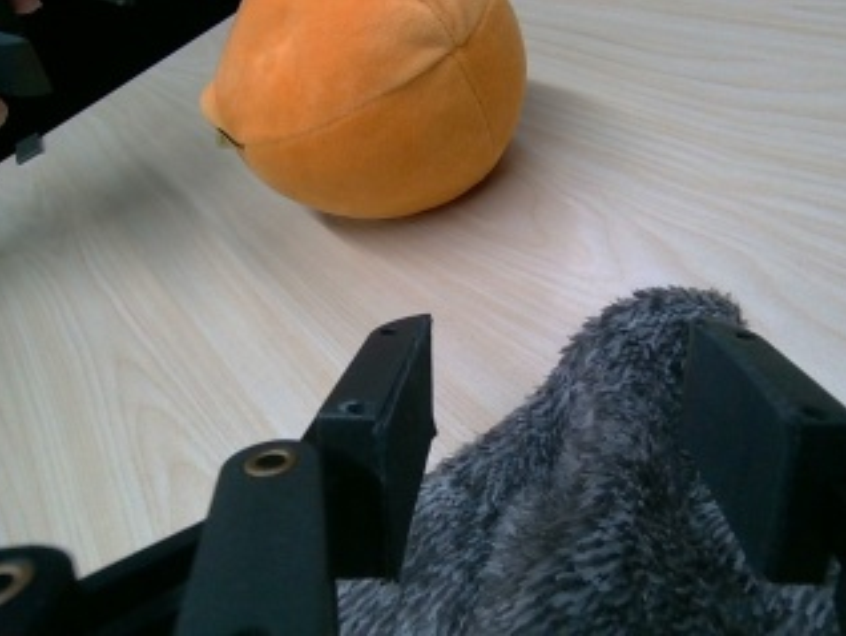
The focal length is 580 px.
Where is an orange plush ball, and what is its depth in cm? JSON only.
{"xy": [363, 94], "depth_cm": 20.4}
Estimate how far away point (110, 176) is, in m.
0.40
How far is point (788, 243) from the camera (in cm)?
20.2
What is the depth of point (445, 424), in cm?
19.8
